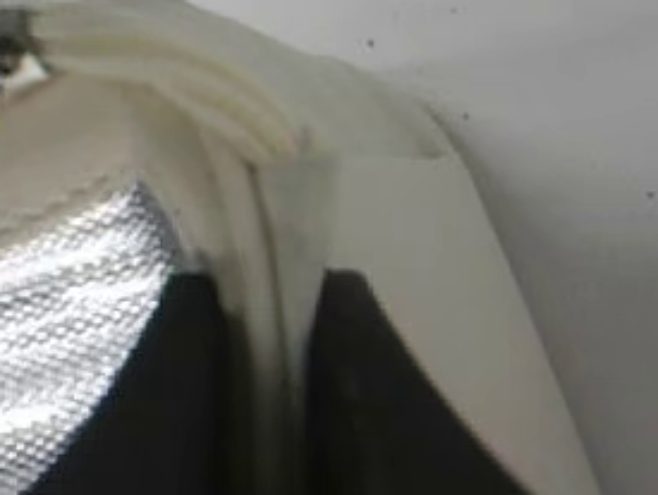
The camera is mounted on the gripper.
Prompt: Next: pixel (288,333) or pixel (307,29), which is closer to the camera?
Response: pixel (288,333)

Prompt: i need the depth for pixel (455,32)
[centimeters] Round it.
Response: 24 centimeters

Prompt: From this vantage point, how far off is pixel (575,46), in centimeters? Round it.
Response: 23 centimeters

Prompt: What's the camera's distance to pixel (501,127), in centimeters? Round it.
Response: 23 centimeters

